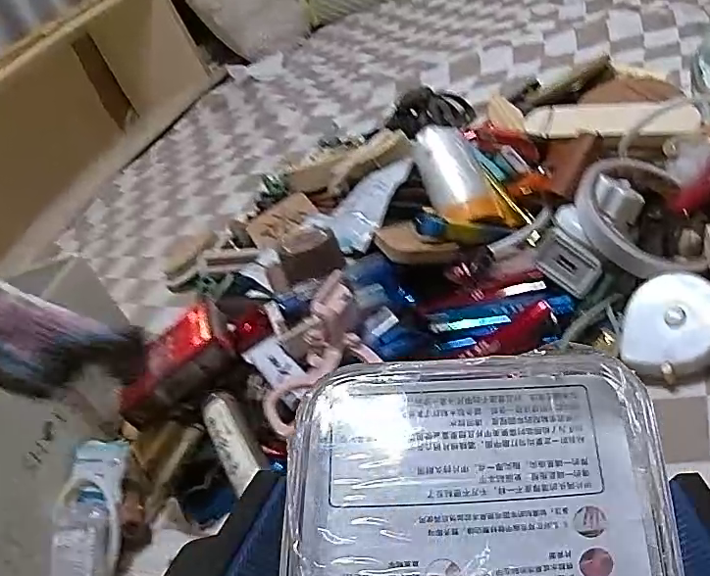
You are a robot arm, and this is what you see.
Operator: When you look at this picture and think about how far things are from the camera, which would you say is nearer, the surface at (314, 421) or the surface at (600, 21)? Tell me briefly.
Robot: That's the surface at (314, 421).
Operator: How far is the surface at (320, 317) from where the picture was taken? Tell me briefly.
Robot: Around 33.9 cm.
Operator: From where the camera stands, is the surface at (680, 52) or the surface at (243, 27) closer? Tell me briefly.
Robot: That would be the surface at (680, 52).
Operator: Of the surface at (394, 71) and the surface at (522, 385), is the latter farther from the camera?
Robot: no
